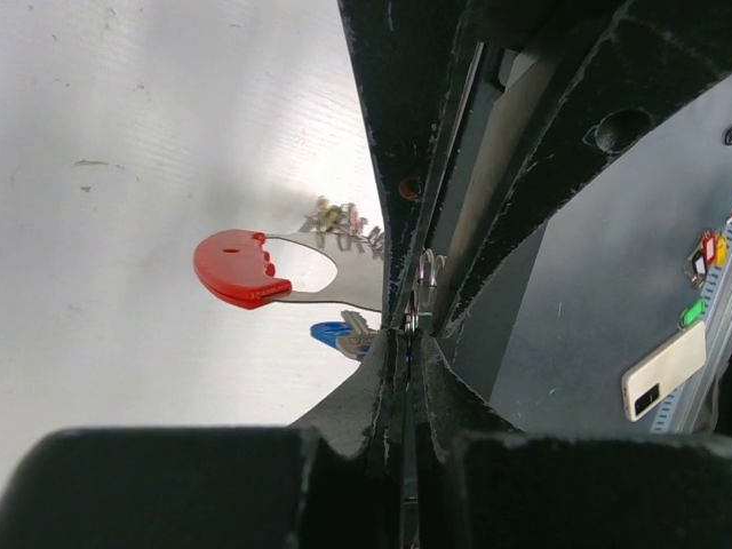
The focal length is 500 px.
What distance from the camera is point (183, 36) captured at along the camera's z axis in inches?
12.97

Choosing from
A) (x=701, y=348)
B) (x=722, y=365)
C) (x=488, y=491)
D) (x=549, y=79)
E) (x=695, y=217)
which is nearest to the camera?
(x=488, y=491)

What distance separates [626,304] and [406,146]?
1.919ft

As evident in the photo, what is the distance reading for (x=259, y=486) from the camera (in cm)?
3.2

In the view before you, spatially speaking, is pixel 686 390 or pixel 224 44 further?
pixel 686 390

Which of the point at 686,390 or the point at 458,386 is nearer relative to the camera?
the point at 458,386

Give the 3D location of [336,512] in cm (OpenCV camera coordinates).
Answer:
(-0.2, 2.1, 4.4)

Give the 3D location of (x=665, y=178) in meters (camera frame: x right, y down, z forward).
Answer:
(0.354, -0.113, 0.554)

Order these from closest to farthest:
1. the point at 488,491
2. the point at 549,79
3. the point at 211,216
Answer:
the point at 488,491
the point at 549,79
the point at 211,216

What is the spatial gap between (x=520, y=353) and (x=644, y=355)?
0.225 metres

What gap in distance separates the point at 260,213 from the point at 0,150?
6.01 inches

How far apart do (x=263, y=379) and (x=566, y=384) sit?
1.188 ft

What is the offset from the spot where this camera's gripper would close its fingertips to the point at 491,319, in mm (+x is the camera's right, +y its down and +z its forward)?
(114, 26, 346)

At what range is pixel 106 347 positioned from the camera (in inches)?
14.09

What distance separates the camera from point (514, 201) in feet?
0.307

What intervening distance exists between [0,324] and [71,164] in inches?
4.31

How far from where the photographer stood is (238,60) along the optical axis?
345mm

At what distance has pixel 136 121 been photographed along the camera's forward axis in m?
0.331

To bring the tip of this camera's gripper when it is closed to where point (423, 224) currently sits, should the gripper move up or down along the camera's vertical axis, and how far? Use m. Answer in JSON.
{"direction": "up", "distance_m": 0.030}

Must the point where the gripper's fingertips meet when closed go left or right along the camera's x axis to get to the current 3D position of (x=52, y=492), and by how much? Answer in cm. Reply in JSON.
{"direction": "left", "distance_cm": 3.3}

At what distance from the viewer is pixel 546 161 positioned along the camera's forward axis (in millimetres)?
85

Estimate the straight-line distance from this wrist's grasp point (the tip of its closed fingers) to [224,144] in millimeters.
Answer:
259

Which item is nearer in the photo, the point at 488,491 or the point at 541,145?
the point at 488,491

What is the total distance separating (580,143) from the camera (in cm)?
8.0

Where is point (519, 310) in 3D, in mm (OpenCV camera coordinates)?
(162, 38, 509)

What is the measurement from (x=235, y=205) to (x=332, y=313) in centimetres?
11.8

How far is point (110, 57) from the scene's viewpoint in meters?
0.317
